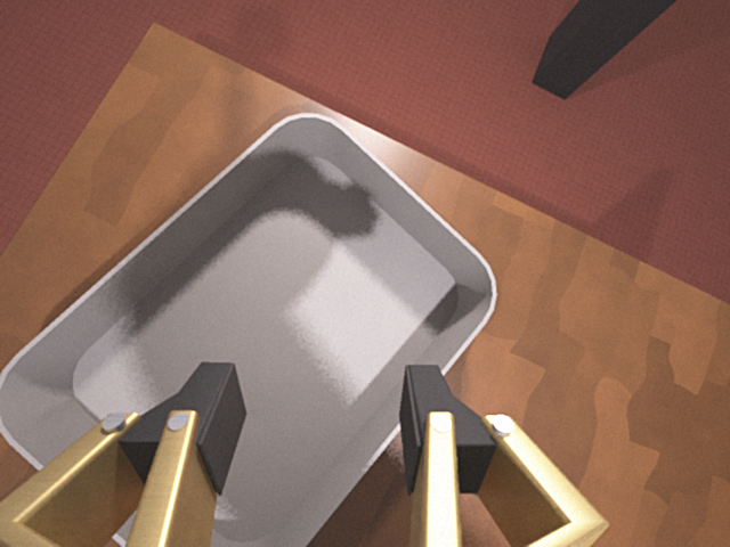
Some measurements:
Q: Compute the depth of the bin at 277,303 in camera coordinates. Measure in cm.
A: 31.5 cm.
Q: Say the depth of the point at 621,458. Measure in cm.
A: 34.3 cm.
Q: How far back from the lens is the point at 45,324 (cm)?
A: 29.0 cm.
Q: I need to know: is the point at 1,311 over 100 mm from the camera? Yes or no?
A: Yes.
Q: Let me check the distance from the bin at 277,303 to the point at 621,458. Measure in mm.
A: 368 mm.
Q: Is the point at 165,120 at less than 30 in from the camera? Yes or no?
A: Yes.
